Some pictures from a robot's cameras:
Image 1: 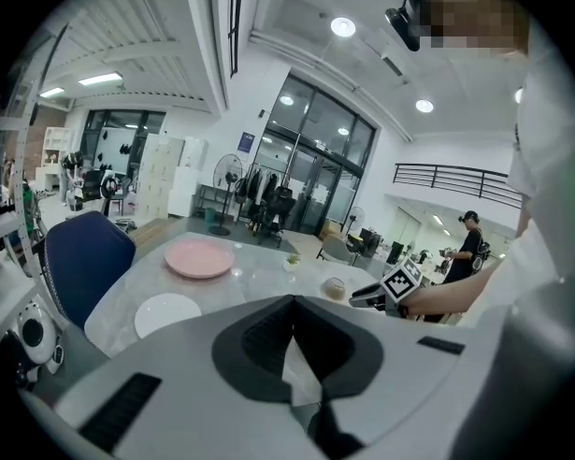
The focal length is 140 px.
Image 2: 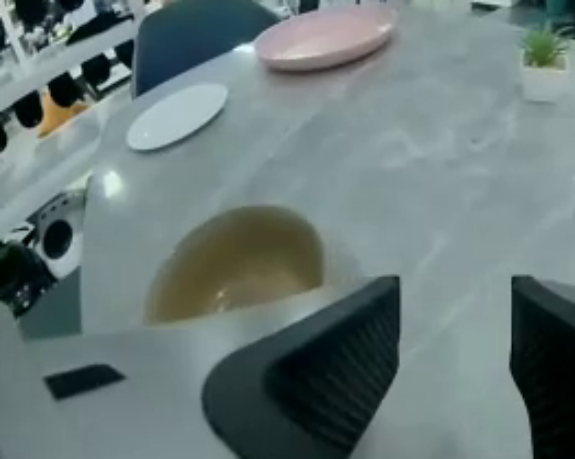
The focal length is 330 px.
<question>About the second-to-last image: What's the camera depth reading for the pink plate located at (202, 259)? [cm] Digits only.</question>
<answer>49</answer>
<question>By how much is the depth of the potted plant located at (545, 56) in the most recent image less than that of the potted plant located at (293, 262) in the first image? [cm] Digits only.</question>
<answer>39</answer>
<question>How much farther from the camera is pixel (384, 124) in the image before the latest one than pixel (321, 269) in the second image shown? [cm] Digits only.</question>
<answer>348</answer>
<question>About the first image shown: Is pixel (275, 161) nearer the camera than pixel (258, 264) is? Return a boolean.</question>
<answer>false</answer>
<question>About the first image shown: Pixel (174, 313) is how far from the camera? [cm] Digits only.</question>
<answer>25</answer>
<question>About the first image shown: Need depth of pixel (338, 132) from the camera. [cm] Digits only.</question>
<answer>381</answer>
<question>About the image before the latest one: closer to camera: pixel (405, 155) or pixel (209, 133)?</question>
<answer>pixel (209, 133)</answer>
